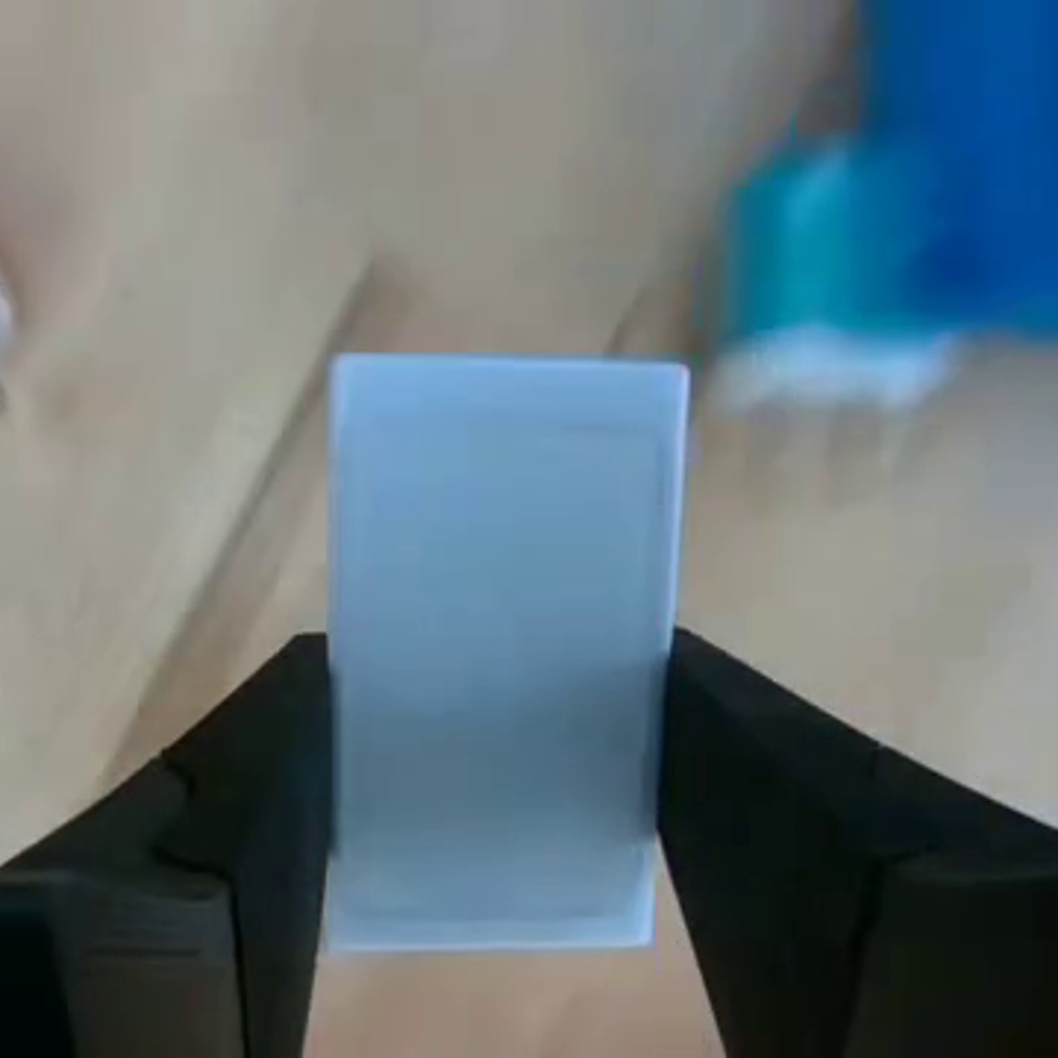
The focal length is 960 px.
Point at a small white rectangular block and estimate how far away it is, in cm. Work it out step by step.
Pixel: (509, 459)
Endpoints: (500, 947), (510, 359)
Span in the image = √((510 − 500)² + (947 − 359)²) = 588 px
Physical span ≈ 6.1 cm
Depth = focal length × physical span ÷ span in the image = 960 × 6.1 ÷ 588 = 10.0 cm
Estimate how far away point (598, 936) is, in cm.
10.0
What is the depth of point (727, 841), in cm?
8.0
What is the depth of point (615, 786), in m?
0.10
